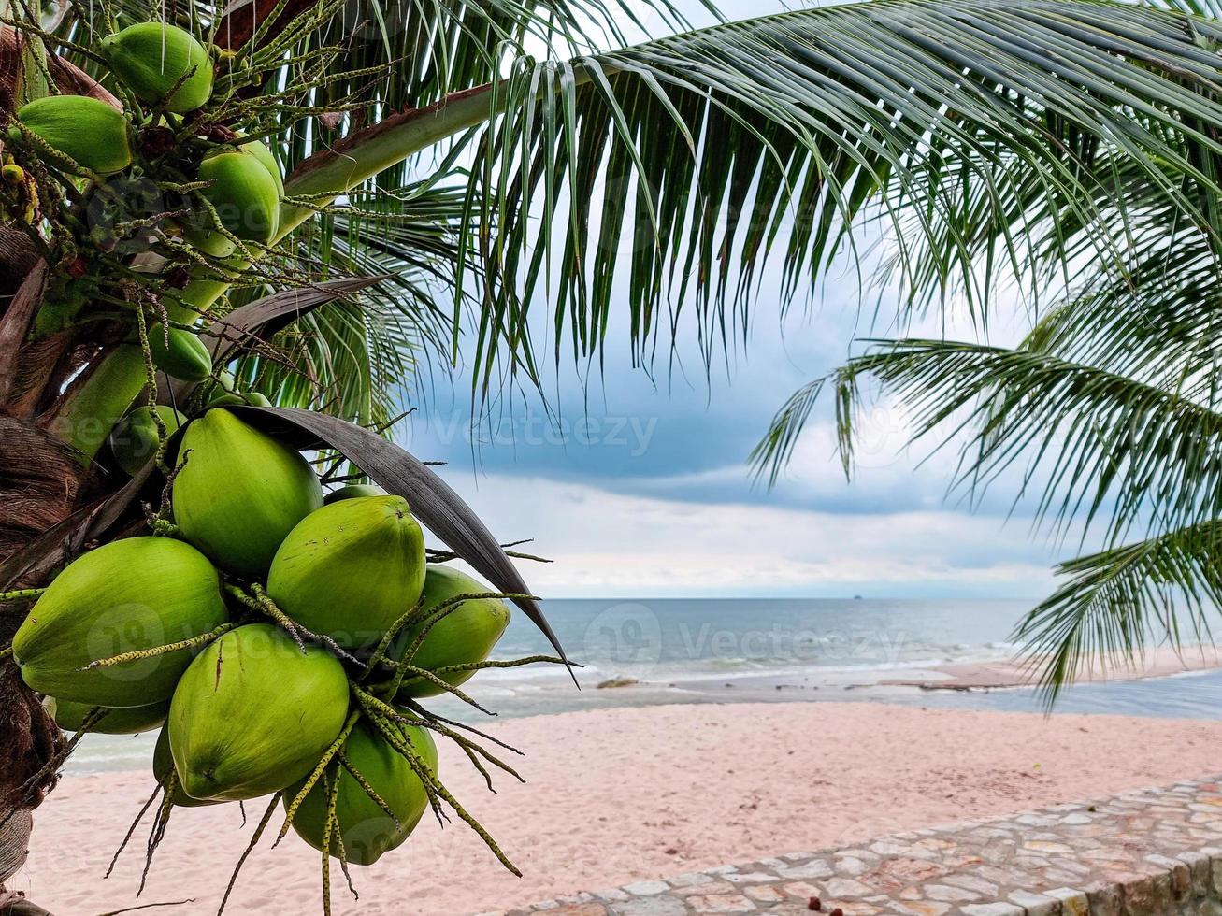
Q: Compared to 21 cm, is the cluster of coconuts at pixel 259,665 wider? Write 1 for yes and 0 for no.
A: 1
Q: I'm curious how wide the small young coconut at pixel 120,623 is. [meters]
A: Roughly 0.152 m.
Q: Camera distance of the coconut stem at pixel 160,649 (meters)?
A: Roughly 1.011 m.
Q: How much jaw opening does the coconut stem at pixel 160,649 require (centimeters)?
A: Roughly 0.8 cm.
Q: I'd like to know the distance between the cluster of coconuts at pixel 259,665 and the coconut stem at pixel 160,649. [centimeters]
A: Roughly 8.7 cm.
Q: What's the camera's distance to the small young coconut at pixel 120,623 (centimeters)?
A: Roughly 106.1 cm.
